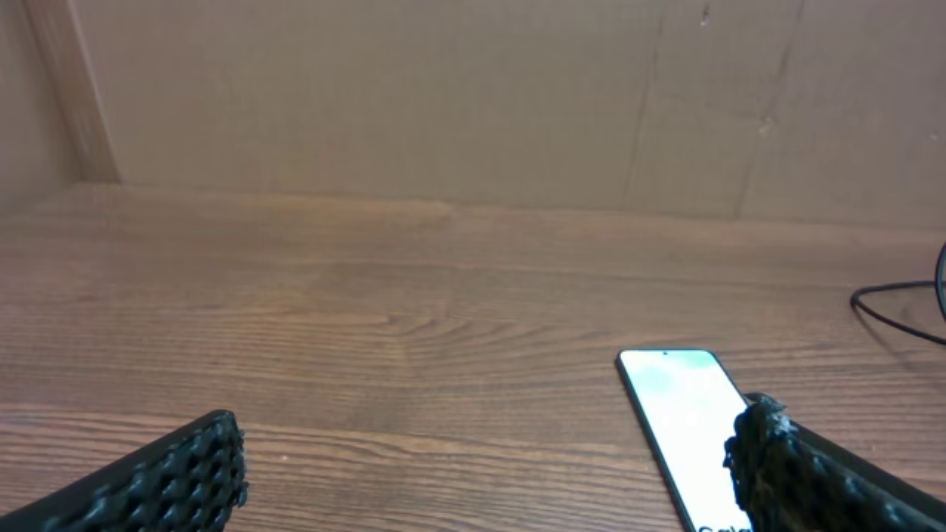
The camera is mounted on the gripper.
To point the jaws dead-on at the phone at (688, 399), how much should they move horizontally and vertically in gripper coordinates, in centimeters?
right 14.5 cm and down 15.1 cm

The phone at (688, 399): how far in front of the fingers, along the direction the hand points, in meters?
approximately 0.180 m

